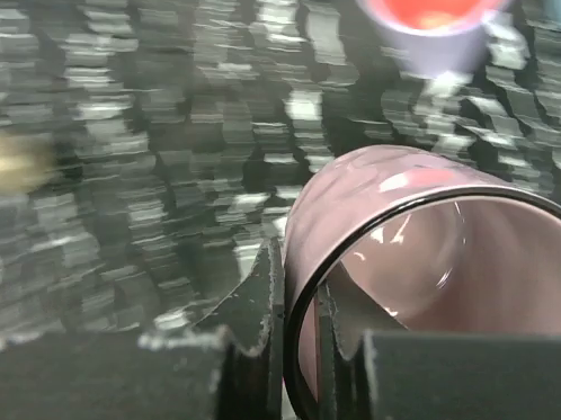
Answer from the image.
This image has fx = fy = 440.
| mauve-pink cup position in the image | [439, 259] |
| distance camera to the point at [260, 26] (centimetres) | 43.1 |
